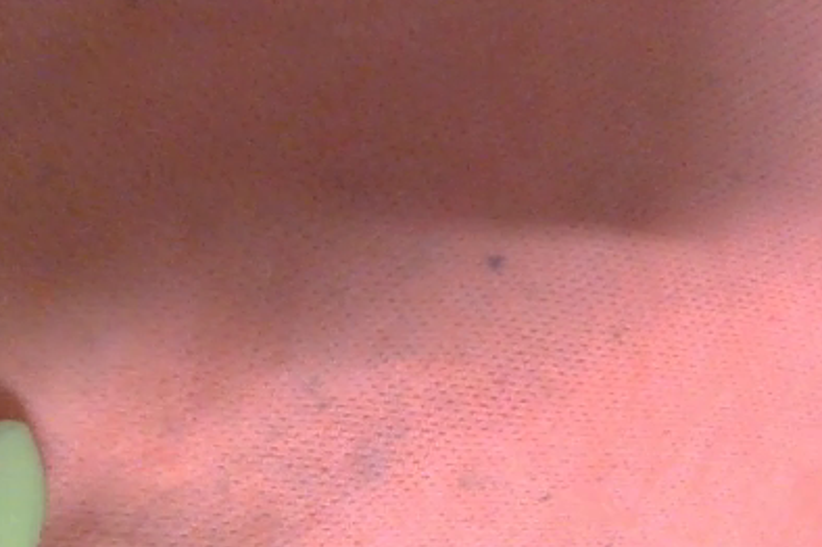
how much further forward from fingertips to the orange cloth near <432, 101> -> 1.2 inches
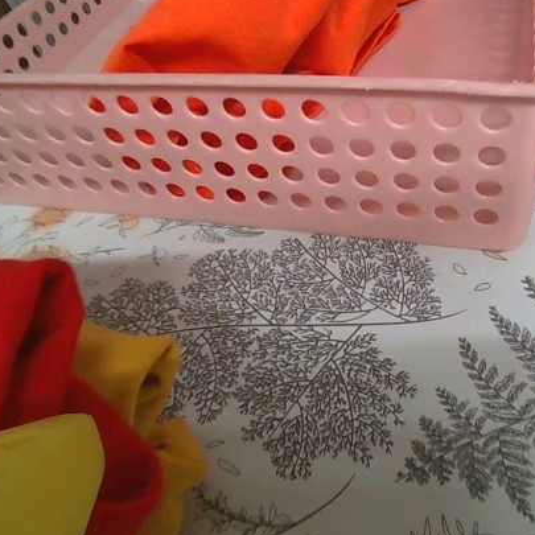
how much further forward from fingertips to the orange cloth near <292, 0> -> 7.0 inches
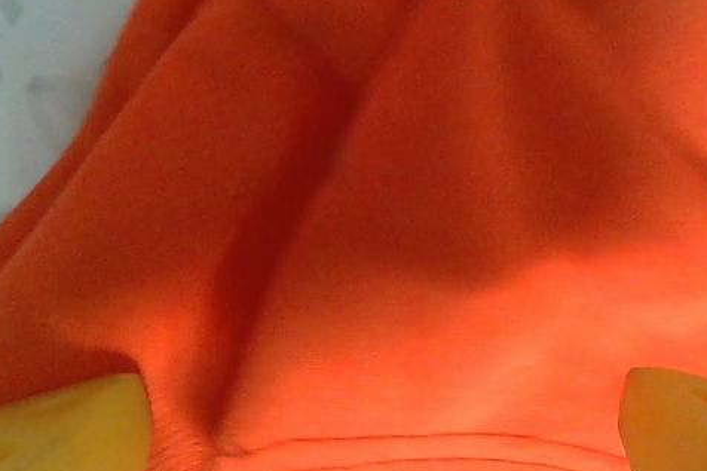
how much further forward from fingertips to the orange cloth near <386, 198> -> 0.7 inches
